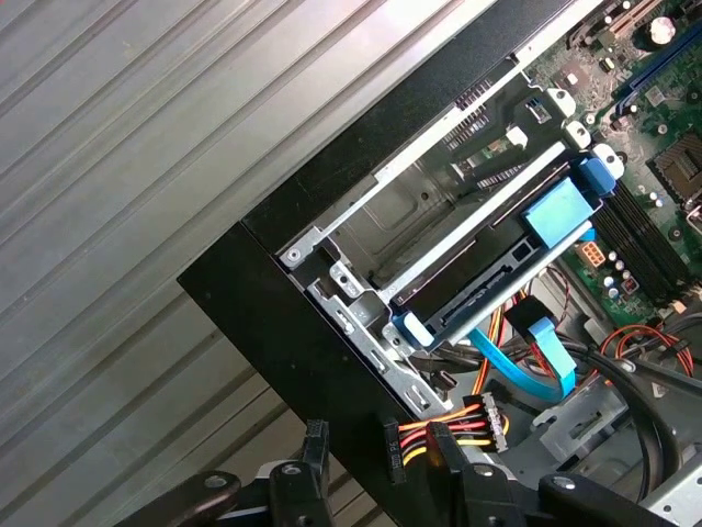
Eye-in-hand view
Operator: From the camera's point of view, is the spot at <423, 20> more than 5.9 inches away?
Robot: yep
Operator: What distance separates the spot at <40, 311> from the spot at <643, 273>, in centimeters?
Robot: about 48 centimeters
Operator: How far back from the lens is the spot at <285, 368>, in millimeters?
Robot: about 175 millimeters
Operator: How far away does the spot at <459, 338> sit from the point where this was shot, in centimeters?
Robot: about 20 centimeters
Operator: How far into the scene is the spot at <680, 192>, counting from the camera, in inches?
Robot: about 13 inches
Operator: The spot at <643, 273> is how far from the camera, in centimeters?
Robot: about 33 centimeters
